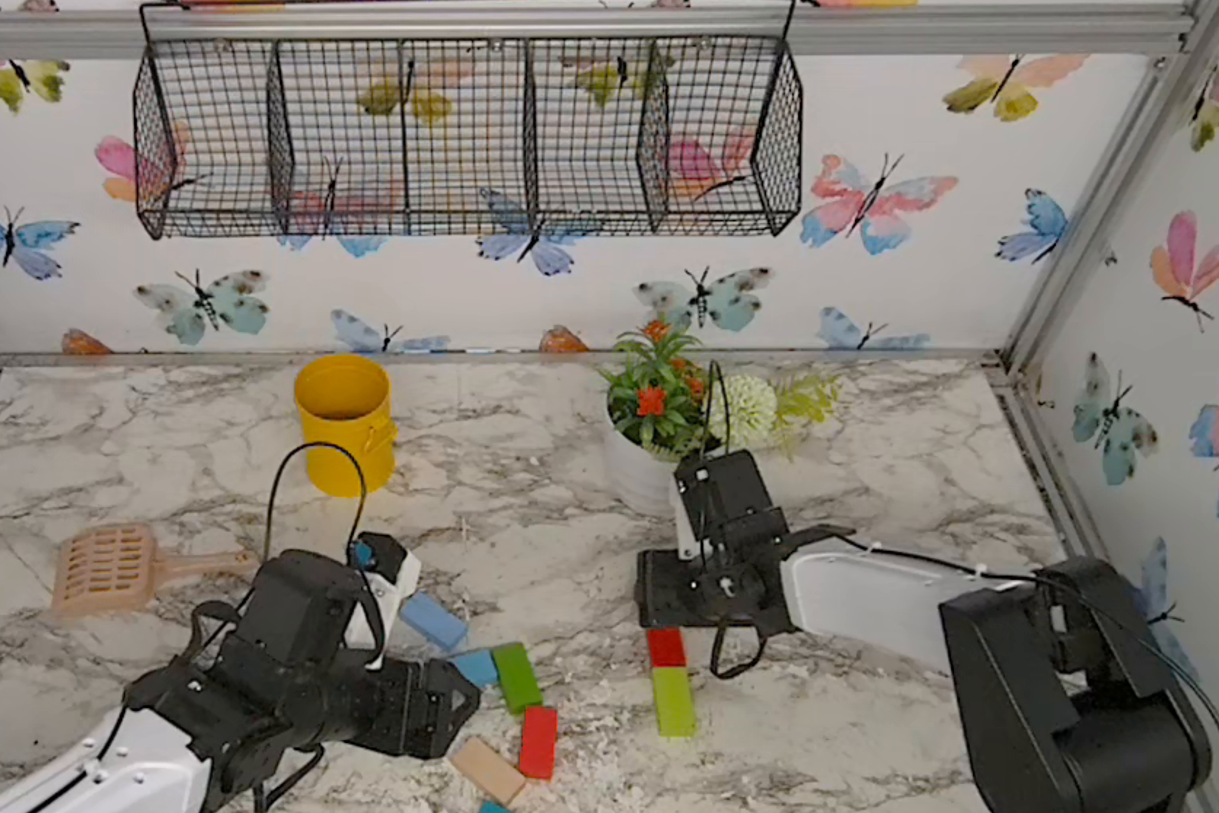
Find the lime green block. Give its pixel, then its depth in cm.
(673, 684), 97.6 cm
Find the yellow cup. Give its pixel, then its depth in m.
(348, 413), 1.040 m
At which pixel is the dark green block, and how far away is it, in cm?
(519, 689), 97.6 cm
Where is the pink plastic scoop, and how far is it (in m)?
(102, 568), 1.037 m
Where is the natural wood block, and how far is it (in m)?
(494, 774), 0.924 m
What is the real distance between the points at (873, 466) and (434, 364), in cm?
48.2
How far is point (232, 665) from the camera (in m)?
0.66
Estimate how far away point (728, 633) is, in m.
0.91
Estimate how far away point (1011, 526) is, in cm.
109.1
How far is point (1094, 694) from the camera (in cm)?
56.1
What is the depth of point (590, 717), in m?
0.96
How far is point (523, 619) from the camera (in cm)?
102.4
